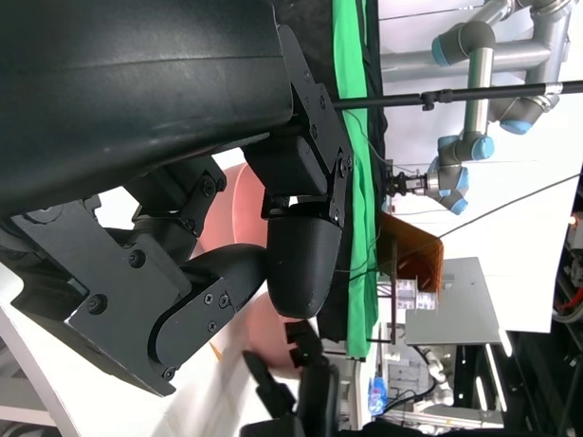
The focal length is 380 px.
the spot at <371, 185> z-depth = 1.09 m.
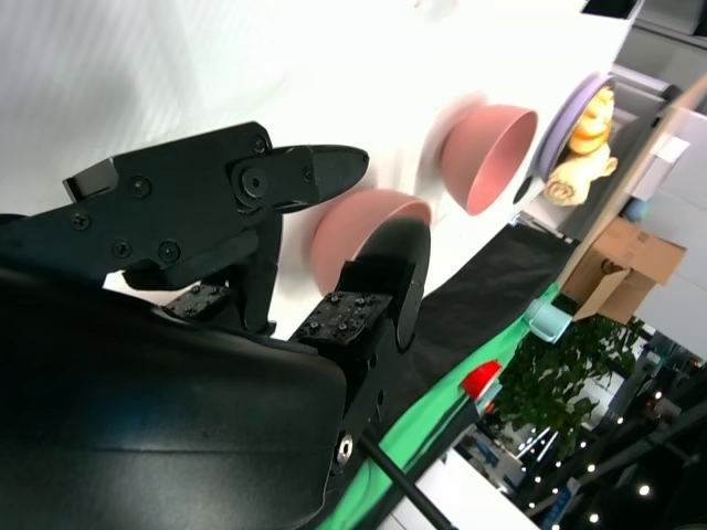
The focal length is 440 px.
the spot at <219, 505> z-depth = 0.07 m.
